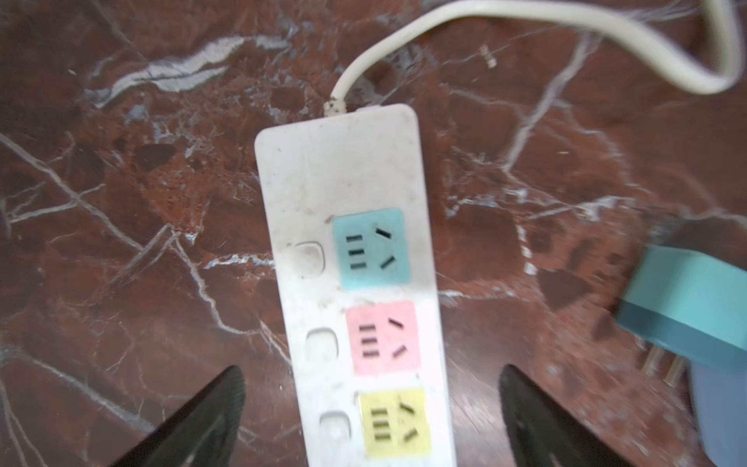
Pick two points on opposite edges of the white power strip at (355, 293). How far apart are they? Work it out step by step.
Actual size ≈ 7.7 cm
Endpoints: (281, 302), (436, 284)
Size in the image = sqrt((436 - 281)^2 + (302 - 284)^2) = 156 px
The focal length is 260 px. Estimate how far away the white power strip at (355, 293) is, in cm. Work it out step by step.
Distance = focal length * actual size / size in the image = 260 * 7.7 / 156 = 12.8 cm
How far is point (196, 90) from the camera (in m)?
0.155
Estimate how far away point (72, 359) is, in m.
0.178
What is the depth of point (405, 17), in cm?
14.3
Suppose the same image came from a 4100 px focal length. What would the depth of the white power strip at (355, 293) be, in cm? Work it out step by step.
Distance = focal length * actual size / size in the image = 4100 * 7.7 / 156 = 202.4 cm
